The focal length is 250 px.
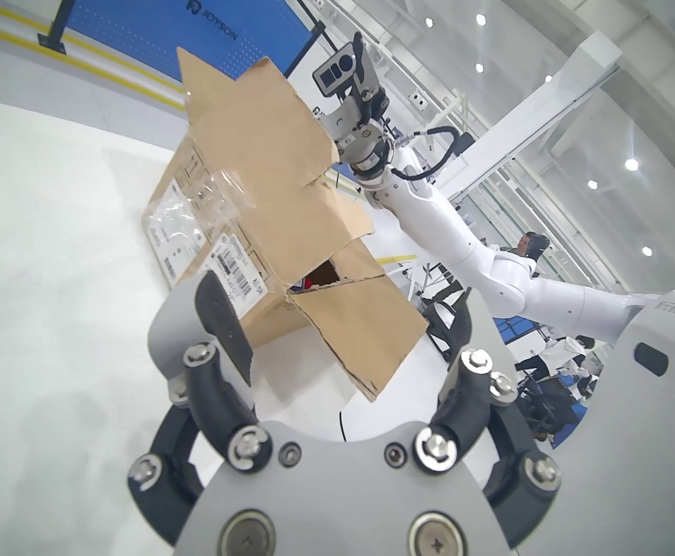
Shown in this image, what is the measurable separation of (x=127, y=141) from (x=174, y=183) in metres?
0.240

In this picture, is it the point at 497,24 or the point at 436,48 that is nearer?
the point at 497,24

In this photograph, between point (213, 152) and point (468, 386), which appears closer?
point (468, 386)

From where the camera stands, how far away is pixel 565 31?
13.617 ft

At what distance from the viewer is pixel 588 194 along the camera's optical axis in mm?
5927

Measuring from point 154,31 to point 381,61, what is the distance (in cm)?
641.8

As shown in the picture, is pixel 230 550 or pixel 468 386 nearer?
pixel 230 550

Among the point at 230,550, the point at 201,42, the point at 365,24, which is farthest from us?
the point at 365,24

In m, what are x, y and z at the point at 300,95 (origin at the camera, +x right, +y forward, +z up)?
(-0.416, 2.364, 1.764)

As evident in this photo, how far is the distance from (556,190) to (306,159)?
8381 mm

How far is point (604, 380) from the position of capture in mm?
317

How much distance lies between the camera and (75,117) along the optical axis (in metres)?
1.067

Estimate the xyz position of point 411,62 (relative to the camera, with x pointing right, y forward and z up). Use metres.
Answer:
(1.715, 6.172, 5.504)

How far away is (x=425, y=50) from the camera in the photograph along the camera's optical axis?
620.8 centimetres

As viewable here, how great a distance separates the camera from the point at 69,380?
20.5cm

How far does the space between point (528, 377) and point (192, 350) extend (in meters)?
4.795

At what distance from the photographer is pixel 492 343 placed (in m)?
0.090

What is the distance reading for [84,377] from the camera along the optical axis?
0.703ft

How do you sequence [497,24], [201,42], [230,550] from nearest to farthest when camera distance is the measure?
[230,550], [201,42], [497,24]

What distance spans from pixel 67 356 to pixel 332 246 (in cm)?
26.4

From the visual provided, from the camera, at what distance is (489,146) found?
5.370 metres

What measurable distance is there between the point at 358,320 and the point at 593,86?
683.5 cm

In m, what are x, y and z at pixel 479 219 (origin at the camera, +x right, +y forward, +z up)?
(3.849, 7.116, 1.662)
